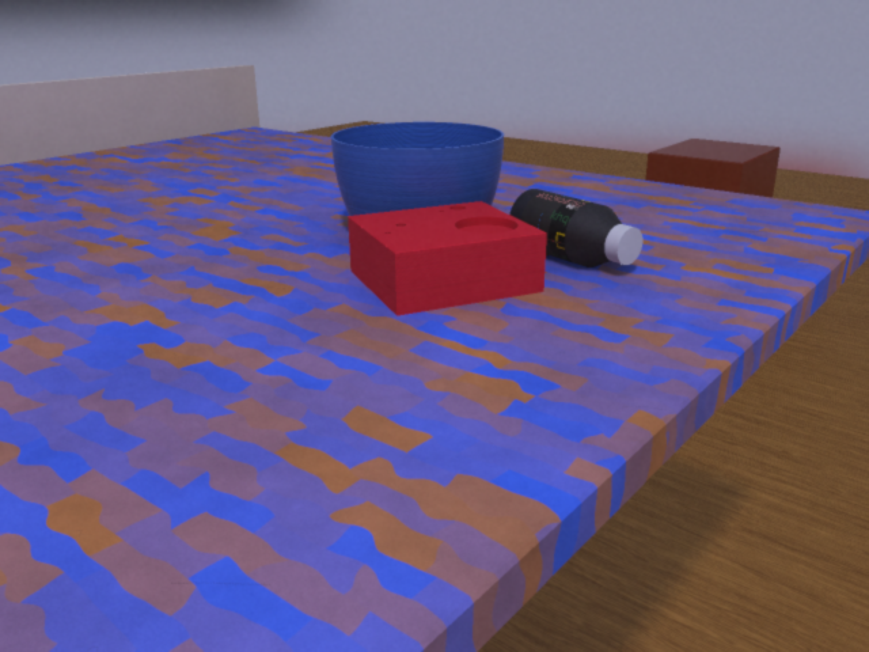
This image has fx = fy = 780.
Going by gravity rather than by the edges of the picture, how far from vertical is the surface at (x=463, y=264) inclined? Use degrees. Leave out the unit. 0
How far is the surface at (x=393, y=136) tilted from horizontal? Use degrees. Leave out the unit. 87
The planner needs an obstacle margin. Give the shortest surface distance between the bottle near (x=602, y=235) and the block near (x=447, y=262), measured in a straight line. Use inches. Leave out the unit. 0.9
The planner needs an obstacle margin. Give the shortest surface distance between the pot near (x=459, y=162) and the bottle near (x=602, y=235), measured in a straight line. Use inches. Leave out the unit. 1.1
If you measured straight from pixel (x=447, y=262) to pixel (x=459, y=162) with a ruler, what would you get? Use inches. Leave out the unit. 5.4
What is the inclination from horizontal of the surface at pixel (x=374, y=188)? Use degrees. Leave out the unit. 81
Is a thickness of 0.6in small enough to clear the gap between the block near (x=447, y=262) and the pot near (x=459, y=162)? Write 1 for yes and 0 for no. 0
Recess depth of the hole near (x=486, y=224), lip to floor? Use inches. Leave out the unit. 0.3
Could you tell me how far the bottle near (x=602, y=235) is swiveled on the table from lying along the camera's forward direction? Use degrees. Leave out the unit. 37
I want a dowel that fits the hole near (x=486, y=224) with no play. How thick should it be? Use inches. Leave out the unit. 1.9
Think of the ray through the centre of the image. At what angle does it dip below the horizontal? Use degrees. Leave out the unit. 23
